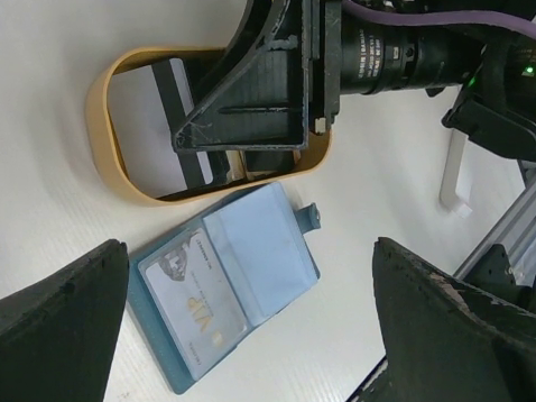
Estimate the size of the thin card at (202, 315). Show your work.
Actual span ≈ 9.4 cm
Opposite edges: (170, 244), (222, 357)
Apparent span = √((222 - 170)² + (357 - 244)²) = 124 px
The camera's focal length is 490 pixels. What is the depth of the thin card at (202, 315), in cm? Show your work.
Distance from the camera = focal length · actual span / apparent span = 490 · 9.4 / 124 = 37.1 cm
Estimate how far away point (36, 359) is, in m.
0.084
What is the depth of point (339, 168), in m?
0.462
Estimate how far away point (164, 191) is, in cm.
32.6
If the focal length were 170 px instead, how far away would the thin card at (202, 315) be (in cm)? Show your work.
Distance from the camera = focal length · actual span / apparent span = 170 · 9.4 / 124 = 12.9 cm
